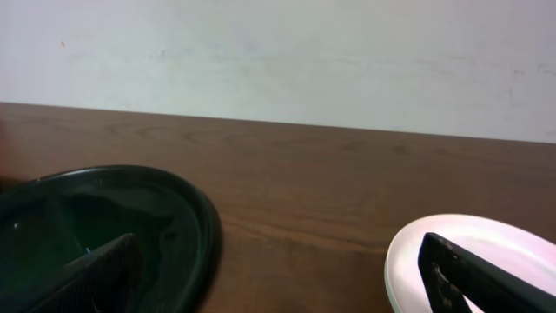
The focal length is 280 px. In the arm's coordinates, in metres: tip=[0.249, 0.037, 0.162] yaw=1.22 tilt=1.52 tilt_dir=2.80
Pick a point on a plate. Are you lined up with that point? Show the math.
Plate: pixel (518, 251)
Spot straight below the gripper: below the picture
Error right in the picture ≈ 0.231 m
Error up in the picture ≈ 0.136 m
Picture right, in the arm's axes = (cos(yaw), sin(yaw)) = (cos(1.22), sin(1.22)) = (0.344, 0.939)
Picture up, in the arm's axes = (-sin(yaw), cos(yaw)) = (-0.939, 0.344)
Move = error right × picture right + error up × picture up = 0.231 × (0.344, 0.939) + 0.136 × (-0.939, 0.344) = (-0.048, 0.264) m
Target = tip + move = (0.249, 0.037) + (-0.048, 0.264) = (0.201, 0.301) m
Distance to move = √((-0.048)² + 0.264²) = 0.268 m
Lined up (within 0.02 m)? 0.268 ≥ 0.02, so no
